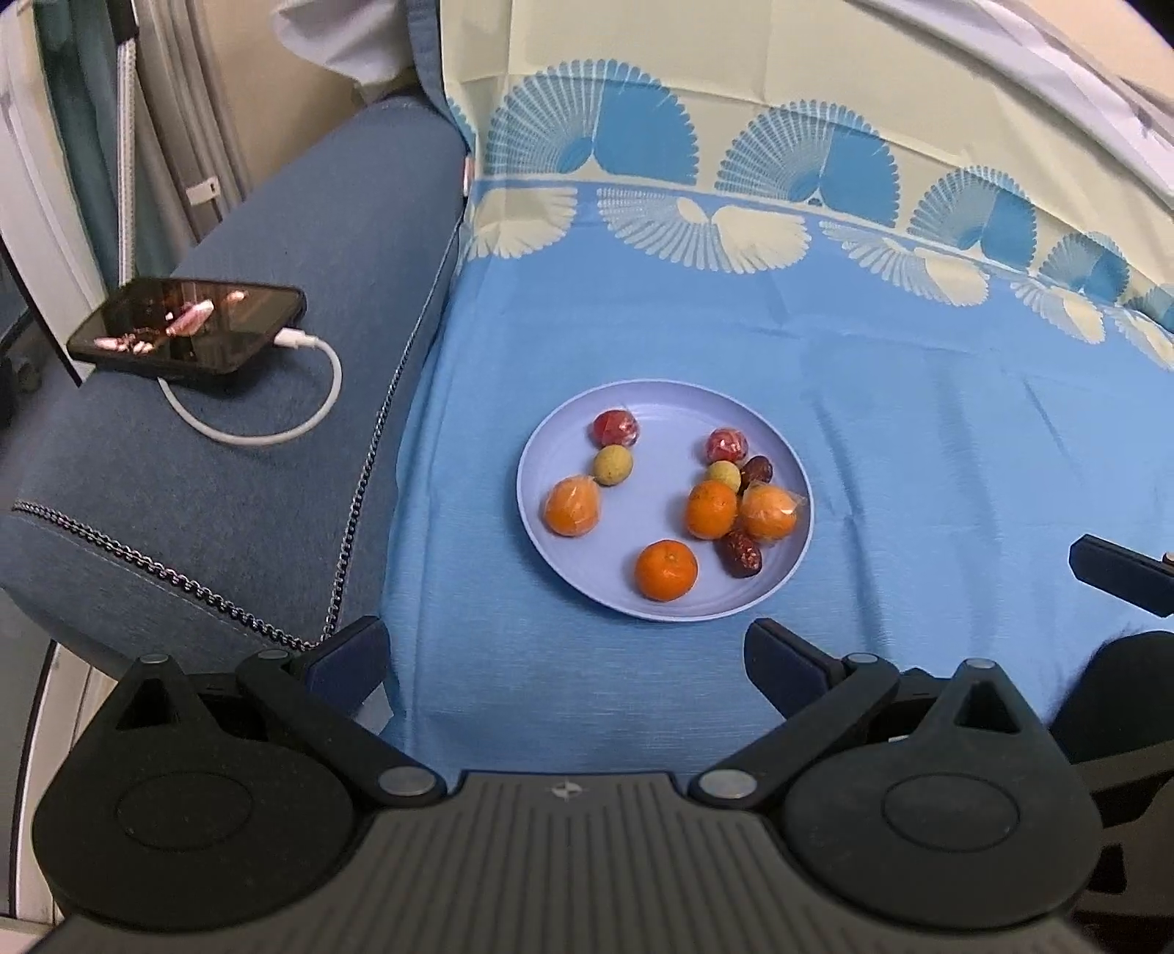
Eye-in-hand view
Prompt: Edge to edge, how wide is the round orange fruit near <572, 505>?
Response: The width of the round orange fruit near <572, 505> is 1.4 inches.

Prompt: Need the closer of the black phone near <173, 329> and the round orange fruit near <572, 505> to the camera.
Response: Between the round orange fruit near <572, 505> and the black phone near <173, 329>, the nearer to the camera turns out to be the black phone.

Prompt: what is distance of the pale blue plate near <679, 415> to the camera
Response: The distance between the camera and the pale blue plate near <679, 415> comes out to 16.4 inches.

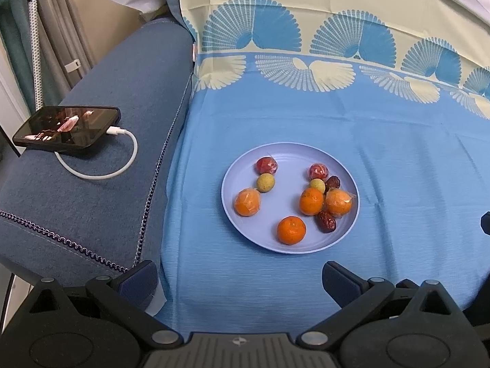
Prompt: Need the closer of the round orange fruit near <248, 200> and the blue cloth near <428, 168> to the camera.
Response: Between the blue cloth near <428, 168> and the round orange fruit near <248, 200>, the nearer to the camera turns out to be the round orange fruit.

Prompt: what is distance of the black phone near <67, 129> to the camera
Response: The distance between the camera and the black phone near <67, 129> comes out to 9.6 inches.

